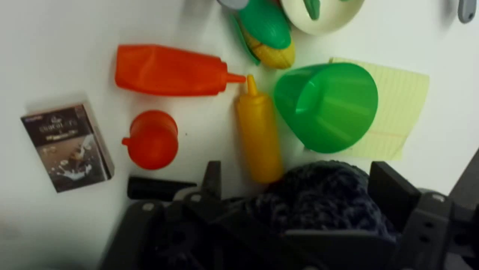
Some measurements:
Set the gripper width for the yellow bottle: how wide is it in centimetres? Number only.
=> 3.6
Width across the green cup, please. Give it in centimetres. Number only.
=> 8.2
Compute the real length of the yellow bottle. Give it in centimetres. Number only.
=> 11.3
